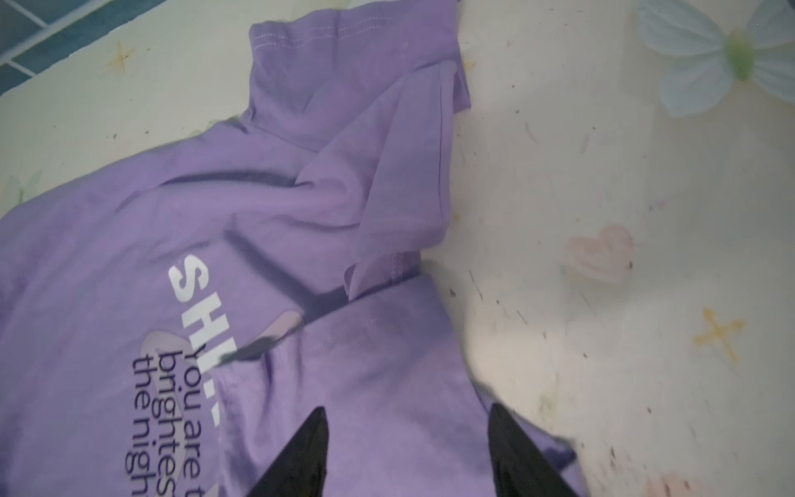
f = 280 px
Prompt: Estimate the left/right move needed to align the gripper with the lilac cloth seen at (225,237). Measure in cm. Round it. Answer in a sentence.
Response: The TCP must translate sideways to align with the lilac cloth seen at (225,237), by 13 centimetres left.

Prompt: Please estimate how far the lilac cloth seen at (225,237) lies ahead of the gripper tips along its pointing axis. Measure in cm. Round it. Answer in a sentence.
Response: Depth-wise, along the approach, the lilac cloth seen at (225,237) lies in front of the fingers by 13 centimetres.

